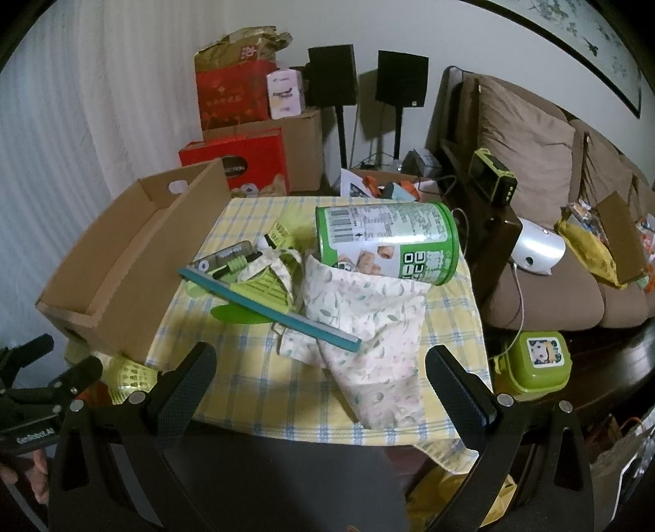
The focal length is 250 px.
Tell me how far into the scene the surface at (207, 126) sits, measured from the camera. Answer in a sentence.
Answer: The camera is 65.5 cm from the surface at (207, 126).
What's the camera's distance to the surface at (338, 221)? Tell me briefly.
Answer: 23.8 cm or so.
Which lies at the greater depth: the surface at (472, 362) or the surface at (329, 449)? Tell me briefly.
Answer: The surface at (472, 362).
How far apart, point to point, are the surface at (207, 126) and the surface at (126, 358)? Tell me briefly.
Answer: Around 73.9 cm.
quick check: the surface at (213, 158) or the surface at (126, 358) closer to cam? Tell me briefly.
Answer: Should be the surface at (126, 358).
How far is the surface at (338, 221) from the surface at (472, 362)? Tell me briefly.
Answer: approx 20.5 cm
